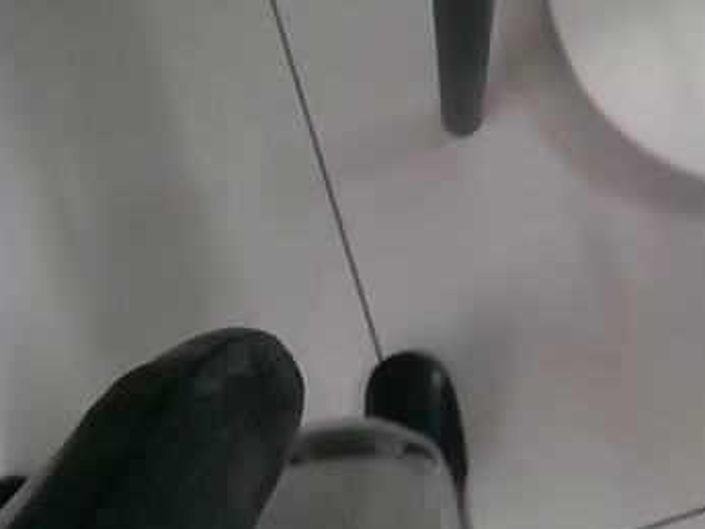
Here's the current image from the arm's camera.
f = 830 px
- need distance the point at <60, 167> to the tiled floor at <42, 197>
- 26 mm
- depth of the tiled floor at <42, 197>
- 651 mm
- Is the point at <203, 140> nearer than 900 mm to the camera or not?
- Yes
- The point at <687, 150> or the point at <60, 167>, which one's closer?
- The point at <687, 150>
